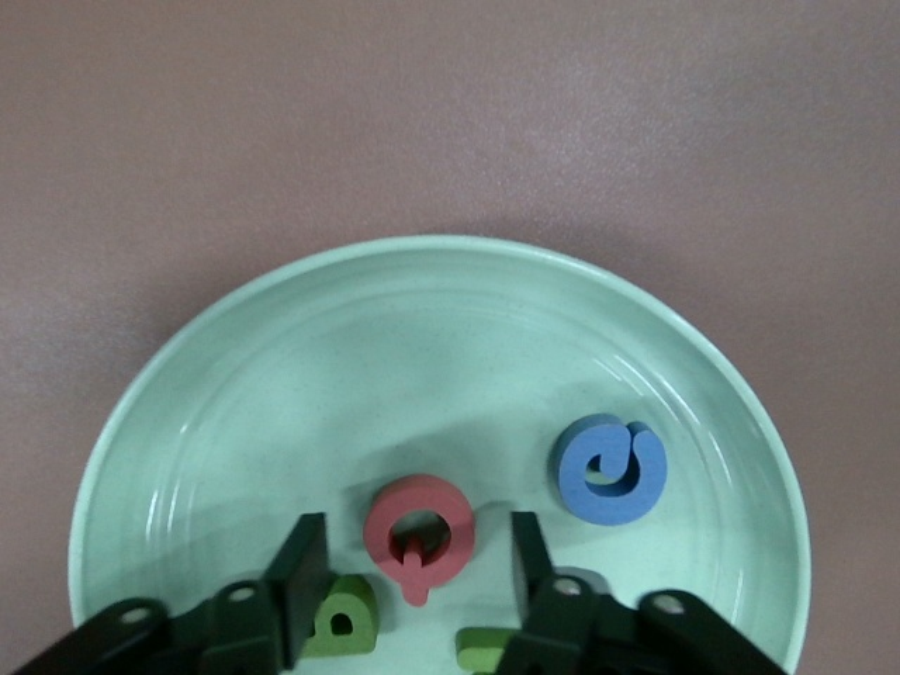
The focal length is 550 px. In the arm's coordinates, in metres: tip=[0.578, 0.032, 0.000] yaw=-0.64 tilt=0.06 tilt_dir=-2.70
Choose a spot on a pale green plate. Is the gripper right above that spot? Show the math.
Pale green plate: at (370, 364)
Going straight down, the gripper lands at: (417, 536)
Gap right in the image ≈ -0.012 m
Gap up in the image ≈ 0.053 m
Image right, in the arm's axes = (cos(yaw), sin(yaw)) = (cos(-0.64), sin(-0.64)) = (0.802, -0.597)
Image up, in the arm's axes = (-sin(yaw), cos(yaw)) = (0.597, 0.802)
Move = gap right × image right + gap up × image up = -0.012 × (0.802, -0.597) + 0.053 × (0.597, 0.802) = (0.022, 0.050) m
Target = tip + move = (0.578, 0.032) + (0.022, 0.050) = (0.600, 0.082) m
Distance to move = √(0.022² + 0.050²) = 0.055 m
Lined up (within 0.02 m)? 0.055 ≥ 0.02, so no
